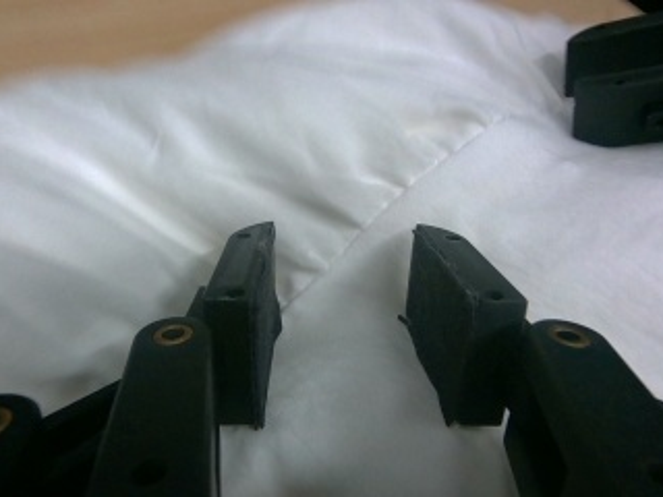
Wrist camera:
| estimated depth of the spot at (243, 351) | 3 in. |
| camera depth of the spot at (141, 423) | 2 in. |
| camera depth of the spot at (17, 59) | 9 in. |
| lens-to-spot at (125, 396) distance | 2 in. |
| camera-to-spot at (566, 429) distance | 2 in. |
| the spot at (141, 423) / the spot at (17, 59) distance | 10 in. |
